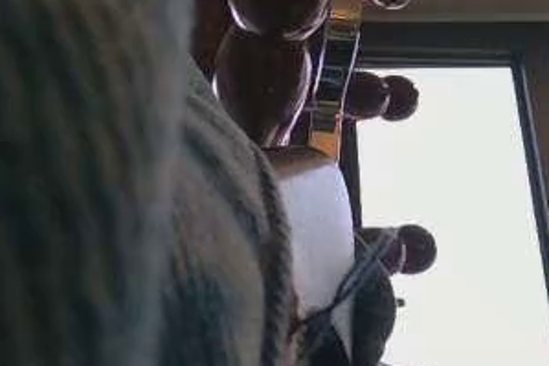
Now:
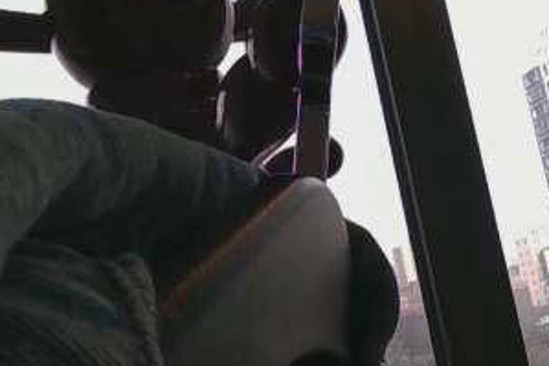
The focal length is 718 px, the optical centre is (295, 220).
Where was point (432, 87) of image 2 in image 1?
out of view
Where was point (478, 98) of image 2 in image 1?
out of view
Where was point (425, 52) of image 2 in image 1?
out of view
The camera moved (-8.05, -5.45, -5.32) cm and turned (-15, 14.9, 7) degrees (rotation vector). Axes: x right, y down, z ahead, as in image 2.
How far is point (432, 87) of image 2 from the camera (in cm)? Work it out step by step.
In image 1: out of view, so can't triangulate
Estimated depth ~ 149.6 cm
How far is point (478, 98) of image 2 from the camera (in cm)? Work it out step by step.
In image 1: out of view, so can't triangulate
Estimated depth ~ 153.2 cm
